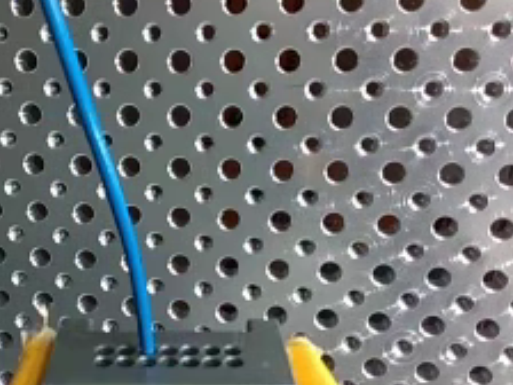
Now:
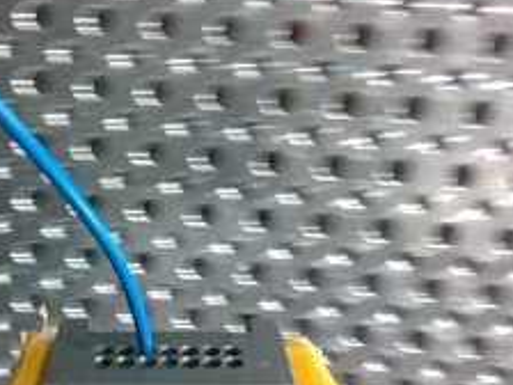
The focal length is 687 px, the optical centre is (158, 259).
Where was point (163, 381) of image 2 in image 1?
moved
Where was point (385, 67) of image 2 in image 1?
out of view
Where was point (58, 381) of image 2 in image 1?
on the gripper
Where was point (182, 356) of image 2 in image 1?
on the gripper
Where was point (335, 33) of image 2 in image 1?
out of view
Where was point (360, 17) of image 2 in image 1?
out of view
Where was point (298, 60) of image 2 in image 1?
out of view
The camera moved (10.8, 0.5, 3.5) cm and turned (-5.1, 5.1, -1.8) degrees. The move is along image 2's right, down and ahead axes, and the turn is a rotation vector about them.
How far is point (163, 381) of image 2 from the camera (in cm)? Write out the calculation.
Match in image 1: it moved, so can't triangulate
Estimated depth ≈ 11.1 cm
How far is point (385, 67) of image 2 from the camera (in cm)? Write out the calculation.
Match in image 1: out of view, so can't triangulate
Estimated depth ≈ 21.2 cm
